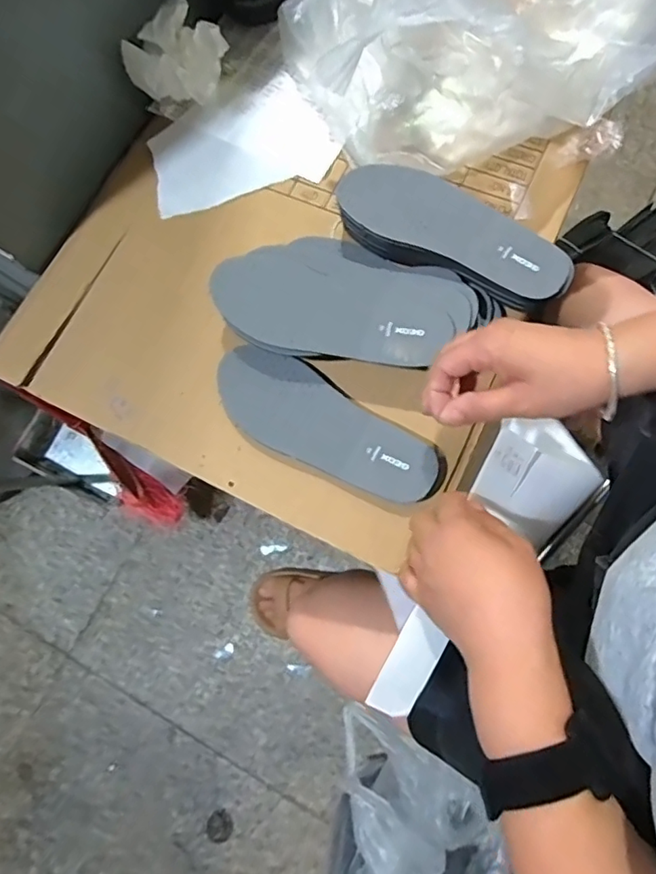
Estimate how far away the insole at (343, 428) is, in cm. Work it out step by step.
Edge pixels: (219, 363), (432, 494)
Physical span ≈ 20.4 cm
Span in pixels = sqrt((432 - 219)^2 + (494 - 363)^2) = 250 px
Focal length ≈ 530 px
Distance = focal length * physical span / span in pixels = 530 * 20.4 / 250 = 43.2 cm
